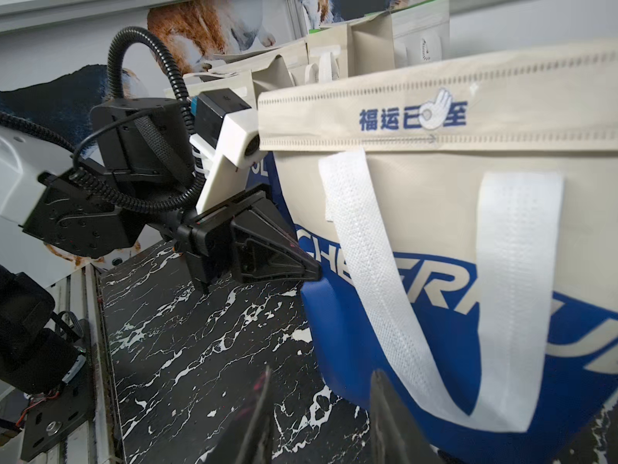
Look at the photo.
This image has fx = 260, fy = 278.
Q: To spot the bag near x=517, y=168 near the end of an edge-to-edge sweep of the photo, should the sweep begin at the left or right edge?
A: left
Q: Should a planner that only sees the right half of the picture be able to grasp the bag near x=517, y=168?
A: yes
